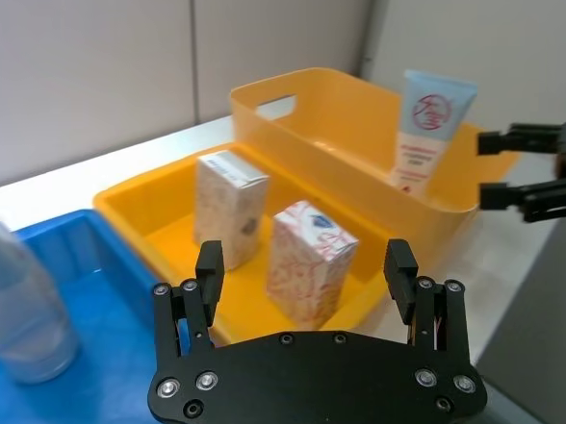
[INFO] deeper of point column 411, row 1 and point column 142, row 160: point column 411, row 1
[INFO] nearer of point column 194, row 49 and point column 492, row 242: point column 492, row 242
[INFO] camera-nearest of point column 171, row 375 and point column 15, row 166: point column 171, row 375
[INFO] depth reading for point column 70, row 259 (centimeters): 33.0
[INFO] straight-line distance point column 15, row 166 to point column 171, row 375 (centimeters): 44.5
